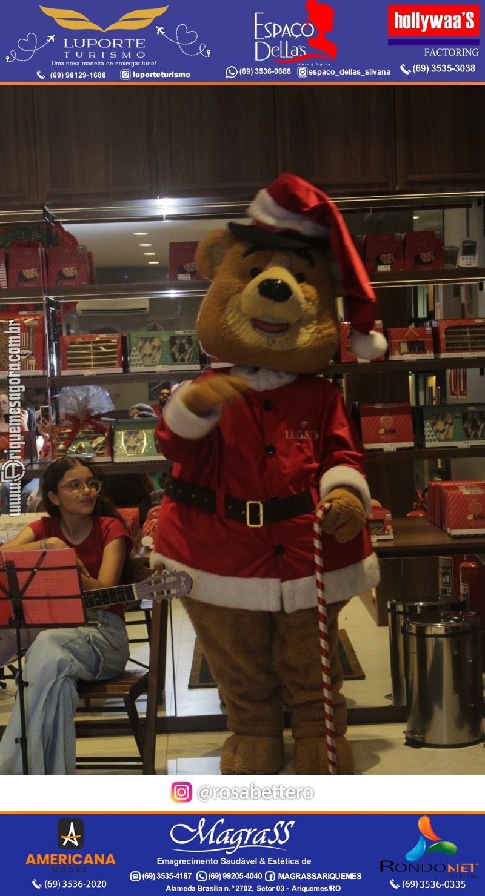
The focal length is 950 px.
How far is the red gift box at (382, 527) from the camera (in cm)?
323.2
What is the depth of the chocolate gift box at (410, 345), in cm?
341.6
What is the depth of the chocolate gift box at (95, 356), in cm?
344.9
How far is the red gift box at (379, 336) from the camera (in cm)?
341.2
